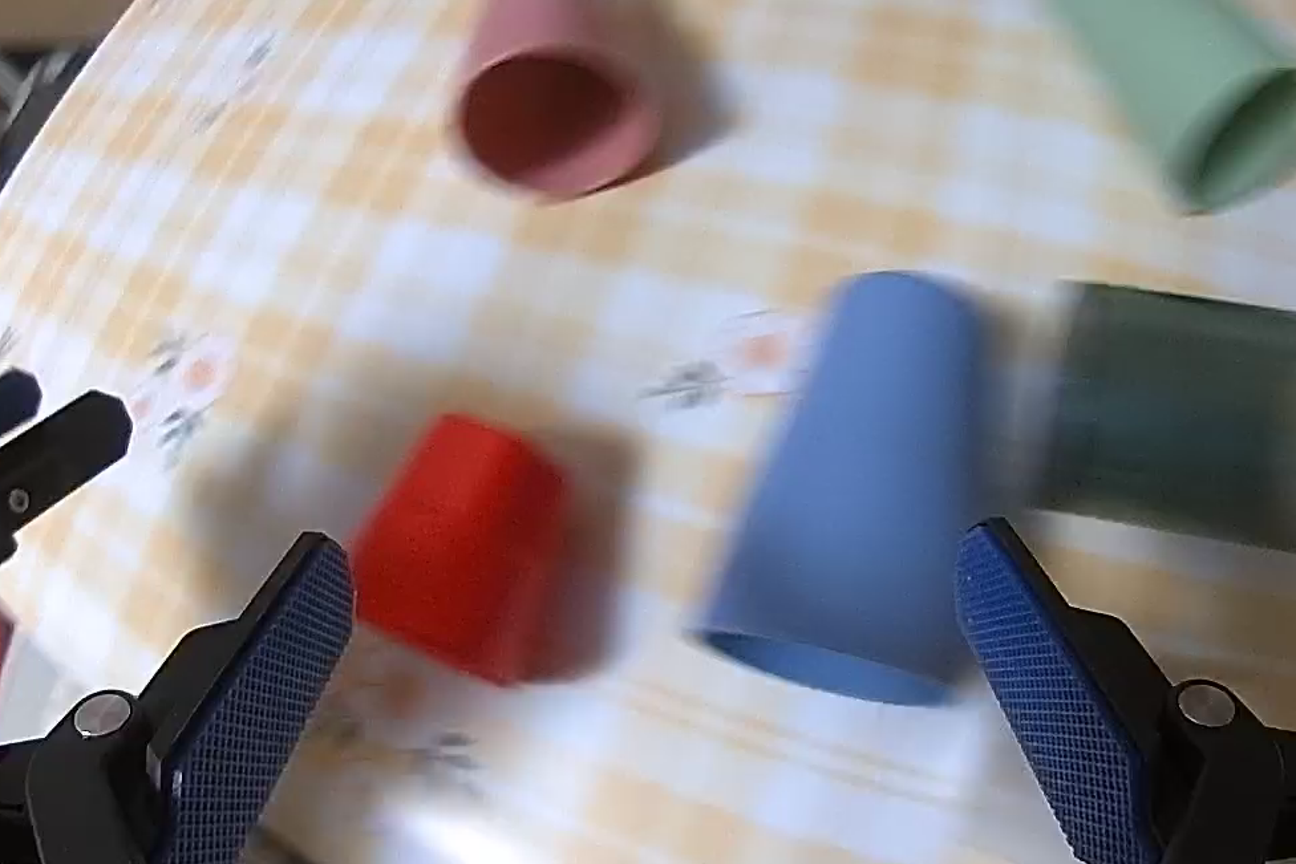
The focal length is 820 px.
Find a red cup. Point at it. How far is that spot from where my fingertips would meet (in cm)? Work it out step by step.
Where the fingertips would meet: pixel (652, 553), depth: about 12.9 cm
Red cup: pixel (457, 562), depth: about 20.4 cm
Ahead = object depth - fingertip depth = 20.4 - 12.9 = 7.5 cm
Right of the fingertips: about -5.0 cm
Down from the fingertips: about 2.5 cm
Total distance = sqrt(ahead^2 + right^2 + down^2) = sqrt(7.5^2 + (-5.0)^2 + 2.5^2) = 9.4 cm
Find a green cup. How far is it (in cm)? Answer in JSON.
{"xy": [1216, 94], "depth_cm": 20.2}
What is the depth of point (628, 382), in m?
0.275
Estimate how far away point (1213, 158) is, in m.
0.251
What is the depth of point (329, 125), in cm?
37.1
